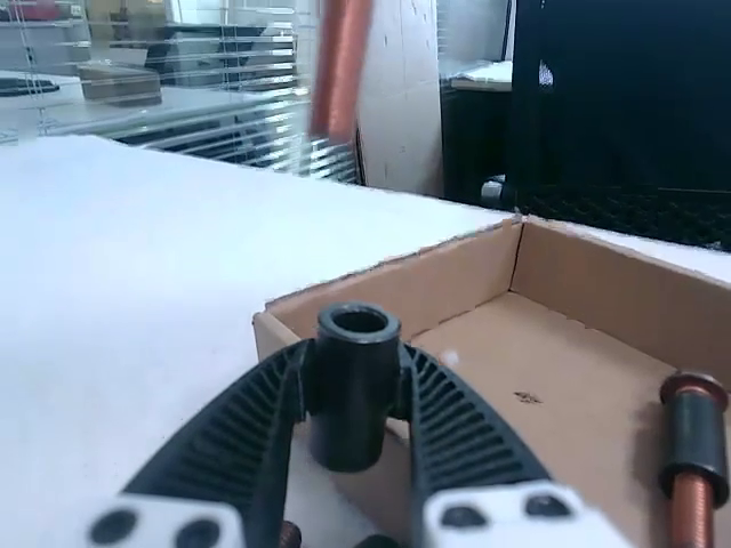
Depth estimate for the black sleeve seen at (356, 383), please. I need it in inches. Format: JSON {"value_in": 4.4}
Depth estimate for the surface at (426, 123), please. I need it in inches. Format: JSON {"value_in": 45.7}
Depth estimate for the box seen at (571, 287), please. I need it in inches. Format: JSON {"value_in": 9.1}
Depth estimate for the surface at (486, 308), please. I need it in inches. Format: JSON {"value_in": 9.6}
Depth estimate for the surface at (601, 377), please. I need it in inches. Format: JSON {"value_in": 7.9}
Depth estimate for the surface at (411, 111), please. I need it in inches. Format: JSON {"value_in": 43.9}
